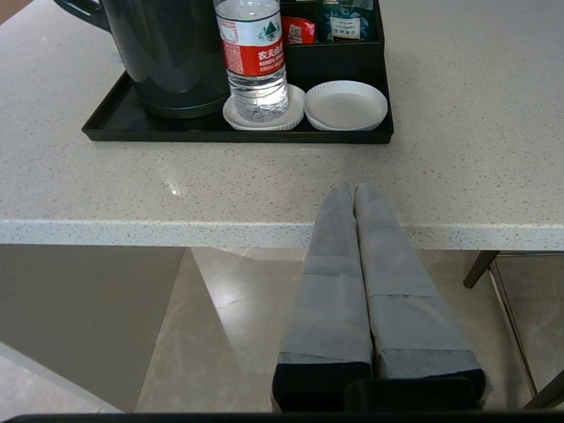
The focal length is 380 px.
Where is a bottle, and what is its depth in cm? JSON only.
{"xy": [249, 18], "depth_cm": 35.6}
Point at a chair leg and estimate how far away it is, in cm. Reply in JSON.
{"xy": [486, 259], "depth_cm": 106.2}
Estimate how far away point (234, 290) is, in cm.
126.3
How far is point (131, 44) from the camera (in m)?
0.397
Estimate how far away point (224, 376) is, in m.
1.087
